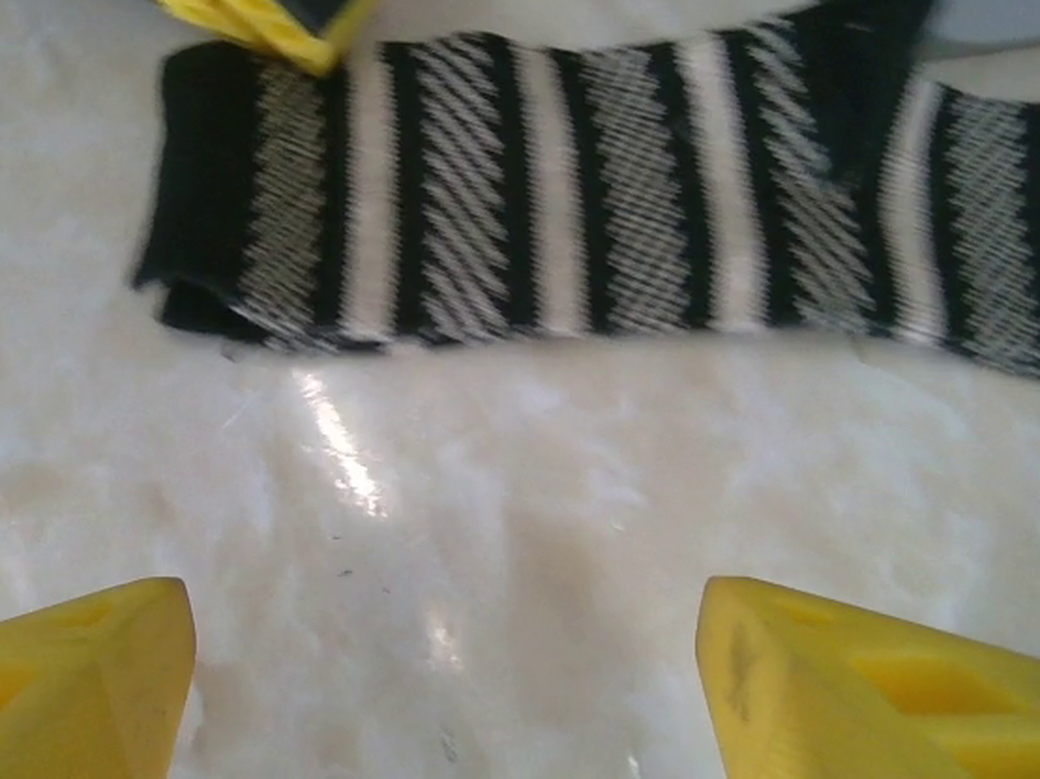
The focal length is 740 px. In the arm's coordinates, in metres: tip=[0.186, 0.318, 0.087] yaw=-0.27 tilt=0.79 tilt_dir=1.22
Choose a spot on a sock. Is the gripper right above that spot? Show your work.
Sock: pixel (469, 188)
Going straight down, the gripper lands at: (419, 606)
Offset right in the picture ≈ 0.011 m
Offset up in the picture ≈ 0.099 m
Picture right, in the arm's axes = (cos(yaw), sin(yaw)) = (cos(-0.27), sin(-0.27)) = (0.964, -0.267)
Picture up, in the arm's axes = (-sin(yaw), cos(yaw)) = (0.267, 0.964)
Move = offset right × picture right + offset up × picture up = 0.011 × (0.964, -0.267) + 0.099 × (0.267, 0.964) = (0.037, 0.092) m
New position = tip + move = (0.186, 0.318) + (0.037, 0.092) = (0.223, 0.410) m
Length of the move = √(0.037² + 0.092²) = 0.099 m
Lined up (within 0.02 m)? 0.099 ≥ 0.02, so no
